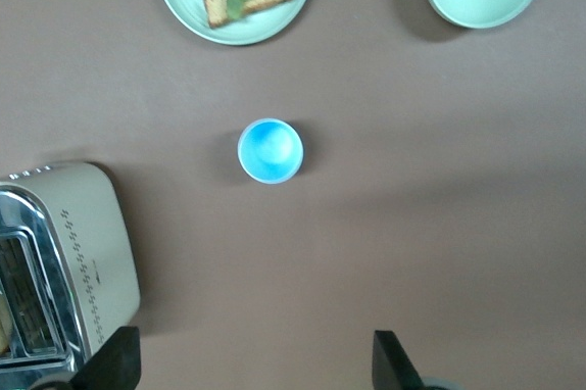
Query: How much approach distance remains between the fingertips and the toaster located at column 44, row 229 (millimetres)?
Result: The toaster located at column 44, row 229: 246 mm.
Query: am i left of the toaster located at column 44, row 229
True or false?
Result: false
